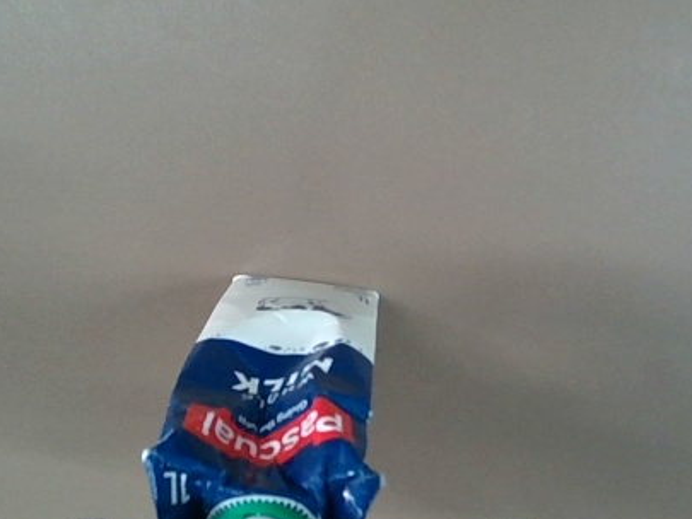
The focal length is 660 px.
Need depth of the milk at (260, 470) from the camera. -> approx. 0.175 metres
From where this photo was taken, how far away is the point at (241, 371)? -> approx. 0.228 metres
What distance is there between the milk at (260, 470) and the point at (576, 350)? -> approx. 0.225 metres
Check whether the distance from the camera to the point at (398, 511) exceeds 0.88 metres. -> no
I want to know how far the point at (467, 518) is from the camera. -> approx. 0.370 metres
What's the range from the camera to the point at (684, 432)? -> approx. 0.355 metres
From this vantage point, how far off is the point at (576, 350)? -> approx. 0.347 metres
